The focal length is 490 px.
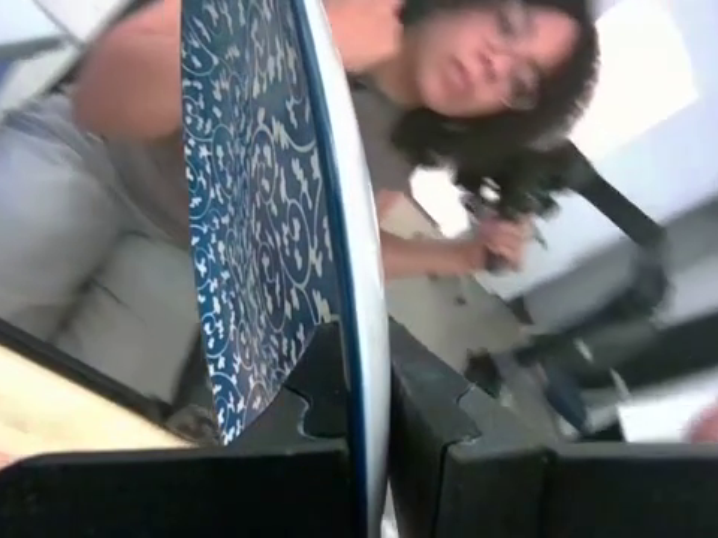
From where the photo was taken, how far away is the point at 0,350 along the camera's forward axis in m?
0.358

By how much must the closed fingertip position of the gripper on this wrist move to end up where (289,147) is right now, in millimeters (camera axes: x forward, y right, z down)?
(6, -20, -47)

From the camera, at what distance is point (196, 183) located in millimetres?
178

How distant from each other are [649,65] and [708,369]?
2232 mm

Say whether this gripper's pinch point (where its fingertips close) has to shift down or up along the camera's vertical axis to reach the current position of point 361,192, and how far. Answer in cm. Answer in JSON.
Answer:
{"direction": "up", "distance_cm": 3.0}

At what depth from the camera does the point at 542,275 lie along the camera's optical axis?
4438 millimetres

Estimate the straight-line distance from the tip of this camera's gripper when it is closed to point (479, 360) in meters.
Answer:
0.748

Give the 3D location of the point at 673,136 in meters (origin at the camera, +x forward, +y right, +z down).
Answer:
(3.946, 2.468, -1.042)

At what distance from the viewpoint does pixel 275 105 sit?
0.386 ft

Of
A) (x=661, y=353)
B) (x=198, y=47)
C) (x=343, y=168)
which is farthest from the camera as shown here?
(x=661, y=353)

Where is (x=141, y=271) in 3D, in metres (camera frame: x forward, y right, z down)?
(0.698, -0.321, 0.003)

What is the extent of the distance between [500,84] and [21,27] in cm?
56.2

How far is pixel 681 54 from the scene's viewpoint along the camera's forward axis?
3612mm

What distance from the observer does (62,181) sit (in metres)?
0.619

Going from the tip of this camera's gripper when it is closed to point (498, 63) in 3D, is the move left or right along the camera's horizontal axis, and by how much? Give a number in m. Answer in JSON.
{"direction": "right", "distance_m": 0.152}

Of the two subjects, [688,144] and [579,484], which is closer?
[579,484]

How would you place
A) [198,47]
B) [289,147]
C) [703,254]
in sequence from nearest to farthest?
[289,147] → [198,47] → [703,254]

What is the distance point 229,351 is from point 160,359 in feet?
1.814

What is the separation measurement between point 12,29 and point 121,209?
248 millimetres

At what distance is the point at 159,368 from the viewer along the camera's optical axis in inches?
25.70

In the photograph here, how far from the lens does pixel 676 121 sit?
12.747ft

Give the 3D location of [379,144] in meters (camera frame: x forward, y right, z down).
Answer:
(0.650, 0.026, -0.166)

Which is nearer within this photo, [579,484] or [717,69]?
[579,484]

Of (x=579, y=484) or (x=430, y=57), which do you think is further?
(x=430, y=57)

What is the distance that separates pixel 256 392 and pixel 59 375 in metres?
0.326

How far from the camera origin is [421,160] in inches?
26.08

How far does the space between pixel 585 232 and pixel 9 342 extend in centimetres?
434.5
